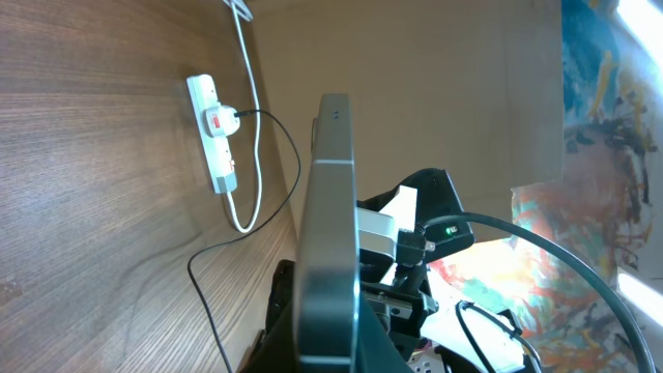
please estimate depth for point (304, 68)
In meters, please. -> 0.908
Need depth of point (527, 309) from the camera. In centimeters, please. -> 250.8
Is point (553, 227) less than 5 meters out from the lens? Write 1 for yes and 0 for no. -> 1
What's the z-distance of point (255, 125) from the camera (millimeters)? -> 819
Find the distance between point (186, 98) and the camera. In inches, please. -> 21.2
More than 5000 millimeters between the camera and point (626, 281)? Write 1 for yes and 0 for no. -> 0
